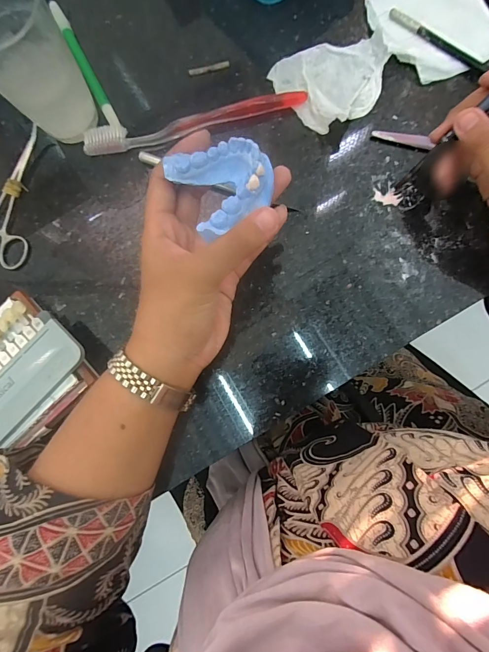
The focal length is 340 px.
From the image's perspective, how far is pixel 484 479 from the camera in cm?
16.0

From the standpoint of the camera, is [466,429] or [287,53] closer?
[287,53]

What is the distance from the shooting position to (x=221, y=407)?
0.26 meters

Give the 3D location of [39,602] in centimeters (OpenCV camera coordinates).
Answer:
(-11.2, 15.1, 18.5)

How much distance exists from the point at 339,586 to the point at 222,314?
15.9 cm

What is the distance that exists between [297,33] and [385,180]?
15.4 cm

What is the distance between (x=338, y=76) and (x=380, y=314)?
0.671 ft

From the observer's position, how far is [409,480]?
17.7 cm

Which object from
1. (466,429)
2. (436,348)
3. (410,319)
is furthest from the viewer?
(436,348)

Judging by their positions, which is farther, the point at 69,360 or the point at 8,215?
the point at 8,215

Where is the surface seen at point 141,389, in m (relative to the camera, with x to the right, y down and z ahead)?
(-0.060, 0.037, 0.199)

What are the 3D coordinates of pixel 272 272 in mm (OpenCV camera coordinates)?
(22, -42, 266)

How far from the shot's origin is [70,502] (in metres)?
0.19

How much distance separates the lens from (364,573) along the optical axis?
155mm

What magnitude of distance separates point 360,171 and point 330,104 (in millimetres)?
60

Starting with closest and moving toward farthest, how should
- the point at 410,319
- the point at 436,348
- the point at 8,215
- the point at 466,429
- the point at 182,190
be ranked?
the point at 182,190 → the point at 410,319 → the point at 8,215 → the point at 466,429 → the point at 436,348

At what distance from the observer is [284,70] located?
28.8 cm

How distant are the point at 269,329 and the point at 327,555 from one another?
0.15m

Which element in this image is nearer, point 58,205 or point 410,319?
point 410,319

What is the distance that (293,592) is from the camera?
0.16 metres

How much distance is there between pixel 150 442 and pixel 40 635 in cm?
11.1

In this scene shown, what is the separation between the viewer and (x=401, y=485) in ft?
0.58

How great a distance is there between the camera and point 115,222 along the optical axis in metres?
0.29
